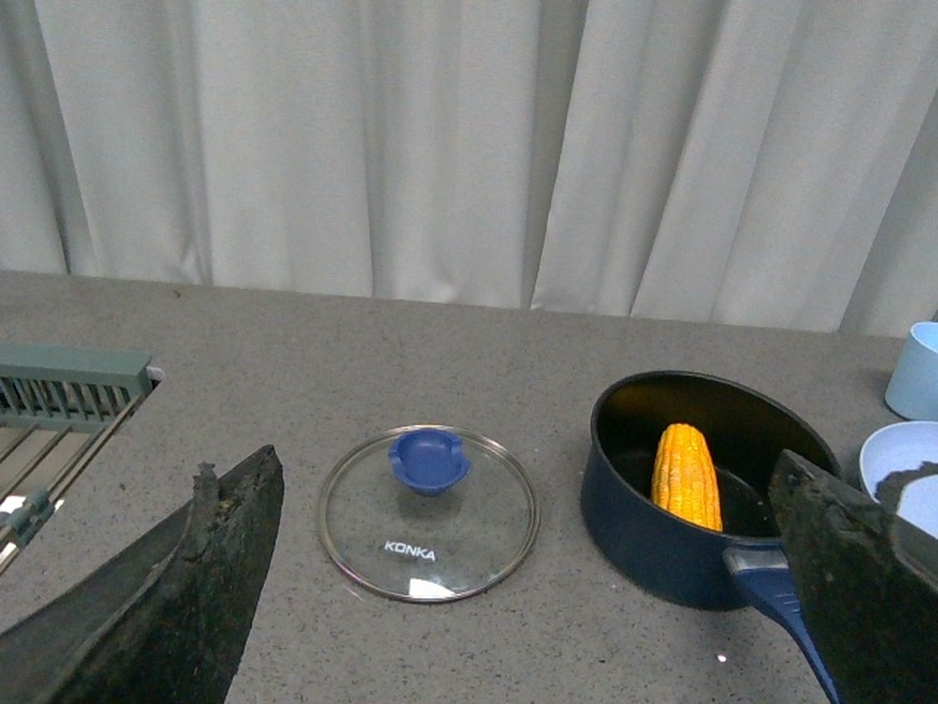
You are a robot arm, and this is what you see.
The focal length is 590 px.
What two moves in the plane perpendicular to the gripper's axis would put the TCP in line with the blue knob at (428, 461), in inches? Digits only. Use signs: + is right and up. (-1.5, -8.5)
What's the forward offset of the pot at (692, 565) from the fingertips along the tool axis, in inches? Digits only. 6.9
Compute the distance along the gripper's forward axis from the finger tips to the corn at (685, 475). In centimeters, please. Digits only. 24.5
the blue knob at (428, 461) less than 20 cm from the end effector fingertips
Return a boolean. false
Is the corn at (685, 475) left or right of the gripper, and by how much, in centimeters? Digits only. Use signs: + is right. +14.7
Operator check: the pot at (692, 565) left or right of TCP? right
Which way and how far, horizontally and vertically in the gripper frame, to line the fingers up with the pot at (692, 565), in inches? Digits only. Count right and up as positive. (+5.2, -9.0)
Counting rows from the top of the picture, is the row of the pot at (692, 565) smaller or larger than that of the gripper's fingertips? larger
